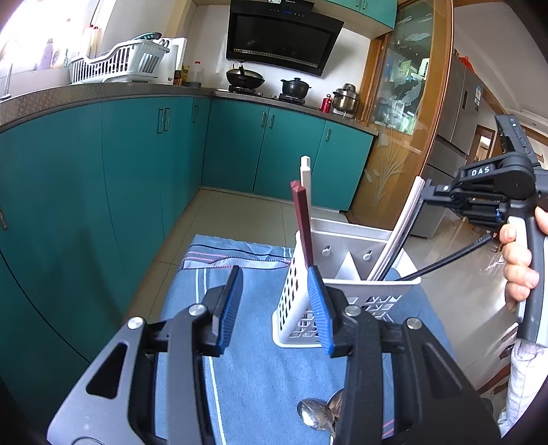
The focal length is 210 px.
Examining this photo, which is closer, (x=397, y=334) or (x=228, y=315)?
(x=397, y=334)

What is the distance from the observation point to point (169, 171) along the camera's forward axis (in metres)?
0.900

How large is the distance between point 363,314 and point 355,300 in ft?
0.453

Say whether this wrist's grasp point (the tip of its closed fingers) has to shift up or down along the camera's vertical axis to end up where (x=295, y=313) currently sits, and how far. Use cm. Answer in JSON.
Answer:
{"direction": "down", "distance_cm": 6.7}

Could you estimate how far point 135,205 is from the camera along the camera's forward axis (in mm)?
640

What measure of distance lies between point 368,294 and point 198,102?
126.5 centimetres

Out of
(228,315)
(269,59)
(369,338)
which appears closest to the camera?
(369,338)

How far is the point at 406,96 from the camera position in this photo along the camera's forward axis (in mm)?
1079

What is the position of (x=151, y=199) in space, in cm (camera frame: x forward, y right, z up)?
(76.7, -50.6, 7.6)

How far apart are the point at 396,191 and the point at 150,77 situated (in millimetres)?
1461

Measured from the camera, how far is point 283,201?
173.4 cm

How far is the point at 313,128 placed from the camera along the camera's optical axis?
143.0cm

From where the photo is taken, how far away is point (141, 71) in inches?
20.31

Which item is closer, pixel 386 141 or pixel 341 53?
pixel 386 141

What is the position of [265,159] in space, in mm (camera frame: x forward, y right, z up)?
(1545, -63, 434)

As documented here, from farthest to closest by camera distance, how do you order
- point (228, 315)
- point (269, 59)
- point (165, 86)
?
point (269, 59), point (165, 86), point (228, 315)

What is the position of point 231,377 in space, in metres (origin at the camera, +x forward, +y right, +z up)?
(0.200, -0.053, -0.196)

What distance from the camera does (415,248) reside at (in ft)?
5.307

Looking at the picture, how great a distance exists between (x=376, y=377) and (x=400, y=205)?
1.319 meters

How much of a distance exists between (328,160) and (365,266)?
1.429 meters

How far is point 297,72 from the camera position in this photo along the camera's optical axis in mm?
1608

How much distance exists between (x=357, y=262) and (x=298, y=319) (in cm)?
10.6

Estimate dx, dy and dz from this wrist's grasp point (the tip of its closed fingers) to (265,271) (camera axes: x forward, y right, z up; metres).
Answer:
(0.233, -0.014, -0.061)

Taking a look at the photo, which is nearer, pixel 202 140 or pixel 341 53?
pixel 202 140

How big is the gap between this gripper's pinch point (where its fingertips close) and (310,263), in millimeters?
50

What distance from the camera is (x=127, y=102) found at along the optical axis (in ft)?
1.408

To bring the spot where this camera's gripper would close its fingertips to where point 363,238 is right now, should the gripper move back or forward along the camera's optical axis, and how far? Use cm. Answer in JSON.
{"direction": "forward", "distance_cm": 10.8}
